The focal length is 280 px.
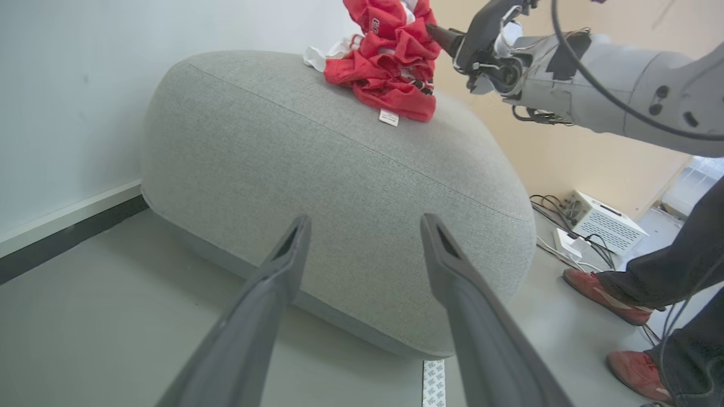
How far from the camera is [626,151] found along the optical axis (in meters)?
1.229

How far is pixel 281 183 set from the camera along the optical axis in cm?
32.2

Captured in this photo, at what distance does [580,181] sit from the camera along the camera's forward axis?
52.67 inches

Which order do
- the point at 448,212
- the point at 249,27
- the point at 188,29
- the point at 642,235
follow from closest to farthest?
1. the point at 448,212
2. the point at 188,29
3. the point at 249,27
4. the point at 642,235

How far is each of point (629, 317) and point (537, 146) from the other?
0.819 m

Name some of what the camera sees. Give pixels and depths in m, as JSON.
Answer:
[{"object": "seat", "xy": [339, 170], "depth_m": 0.314}, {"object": "clothing", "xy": [390, 62], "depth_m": 0.358}, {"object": "white box", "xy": [606, 217], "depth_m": 1.198}]

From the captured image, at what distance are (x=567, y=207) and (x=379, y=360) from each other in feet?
4.636

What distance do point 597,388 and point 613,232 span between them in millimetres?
944

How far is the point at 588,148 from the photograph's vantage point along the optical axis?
126.3 cm

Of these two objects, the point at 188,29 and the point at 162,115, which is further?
the point at 188,29

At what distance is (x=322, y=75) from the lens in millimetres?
396

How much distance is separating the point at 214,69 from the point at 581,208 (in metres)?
1.543

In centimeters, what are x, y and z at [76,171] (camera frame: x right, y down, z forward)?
(-40.5, -6.4, 36.5)

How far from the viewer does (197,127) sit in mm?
322

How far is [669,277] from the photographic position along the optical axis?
69.0 centimetres

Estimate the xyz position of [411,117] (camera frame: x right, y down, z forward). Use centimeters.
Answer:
(6.5, -13.6, 37.4)

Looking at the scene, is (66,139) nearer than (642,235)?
Yes

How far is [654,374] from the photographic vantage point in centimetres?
58.5
